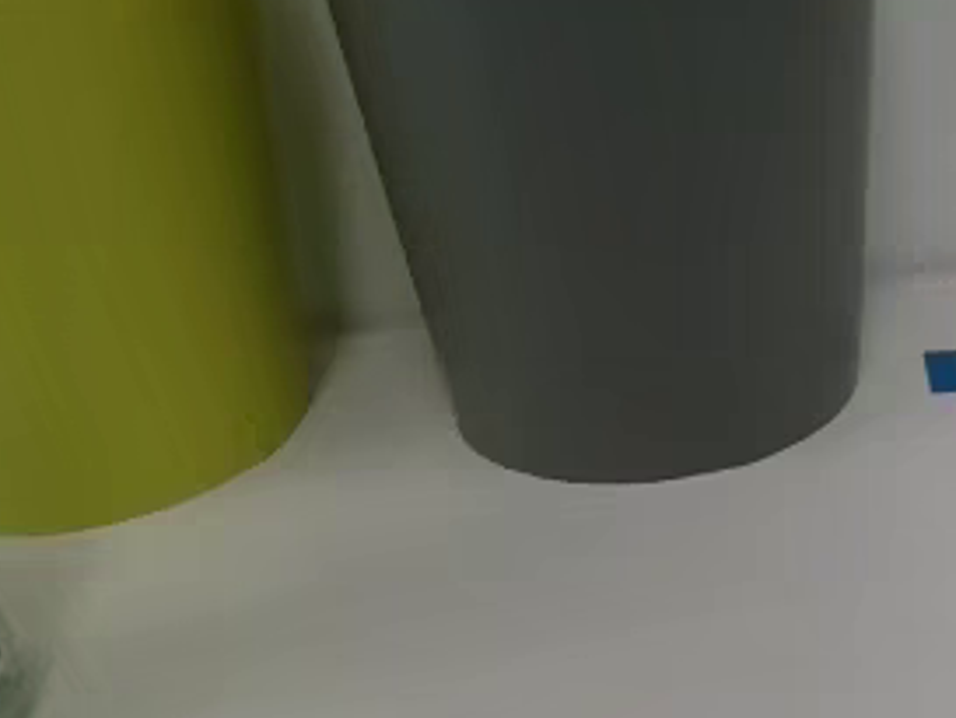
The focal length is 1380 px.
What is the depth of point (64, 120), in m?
0.433
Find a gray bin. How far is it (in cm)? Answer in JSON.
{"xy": [614, 85], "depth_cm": 40.2}
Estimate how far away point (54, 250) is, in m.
0.448
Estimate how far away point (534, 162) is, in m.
0.418
